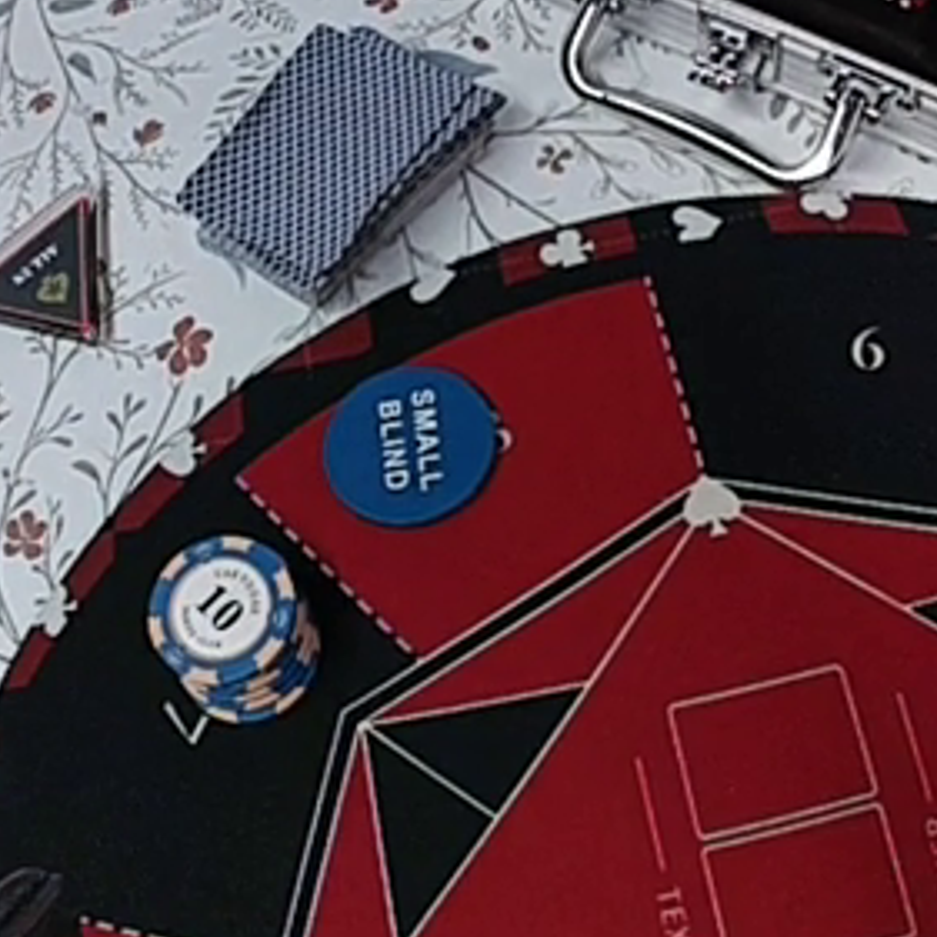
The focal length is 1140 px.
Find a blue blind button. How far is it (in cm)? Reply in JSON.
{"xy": [411, 445], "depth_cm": 31.3}
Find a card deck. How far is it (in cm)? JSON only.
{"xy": [345, 151], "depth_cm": 34.6}
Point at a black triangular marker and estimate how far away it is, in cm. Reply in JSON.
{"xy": [35, 268], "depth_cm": 35.9}
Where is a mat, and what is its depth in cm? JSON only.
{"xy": [811, 668], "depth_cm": 27.6}
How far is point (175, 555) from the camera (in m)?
0.304
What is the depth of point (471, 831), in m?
0.261
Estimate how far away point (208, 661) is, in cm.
26.7
